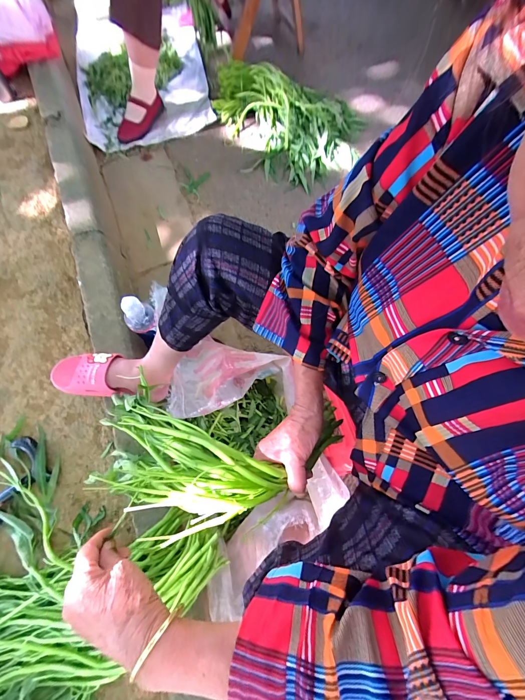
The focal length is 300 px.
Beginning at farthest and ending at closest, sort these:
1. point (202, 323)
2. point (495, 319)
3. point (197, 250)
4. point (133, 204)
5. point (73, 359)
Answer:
1. point (133, 204)
2. point (73, 359)
3. point (202, 323)
4. point (197, 250)
5. point (495, 319)

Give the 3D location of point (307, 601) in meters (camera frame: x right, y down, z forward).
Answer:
(0.038, 0.210, 0.251)

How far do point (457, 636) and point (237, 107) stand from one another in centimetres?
142.8

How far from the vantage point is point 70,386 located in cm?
60.8

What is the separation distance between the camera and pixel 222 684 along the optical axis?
0.223 meters

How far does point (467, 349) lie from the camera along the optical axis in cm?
21.7

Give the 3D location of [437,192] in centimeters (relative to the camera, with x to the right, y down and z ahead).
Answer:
(12.6, -11.4, 21.8)

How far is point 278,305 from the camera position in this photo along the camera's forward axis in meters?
0.376

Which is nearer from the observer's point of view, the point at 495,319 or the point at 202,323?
the point at 495,319

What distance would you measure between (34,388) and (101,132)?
93.6cm

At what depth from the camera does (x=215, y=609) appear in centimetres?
55.2

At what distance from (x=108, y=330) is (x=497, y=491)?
0.750 metres

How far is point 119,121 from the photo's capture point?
1.113 m

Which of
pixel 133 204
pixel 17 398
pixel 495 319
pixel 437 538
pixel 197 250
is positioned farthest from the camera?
pixel 133 204

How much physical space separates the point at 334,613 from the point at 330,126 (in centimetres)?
131.1

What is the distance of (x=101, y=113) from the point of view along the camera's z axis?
1094mm

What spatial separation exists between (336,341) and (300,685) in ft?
0.950

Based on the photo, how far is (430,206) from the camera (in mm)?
225

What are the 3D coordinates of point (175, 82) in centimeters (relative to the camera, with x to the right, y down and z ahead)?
(-34.6, -106.5, 119.8)

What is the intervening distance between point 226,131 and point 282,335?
1.063 metres

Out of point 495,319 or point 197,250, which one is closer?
point 495,319

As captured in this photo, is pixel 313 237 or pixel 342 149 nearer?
pixel 313 237

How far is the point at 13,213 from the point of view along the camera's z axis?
0.869 meters
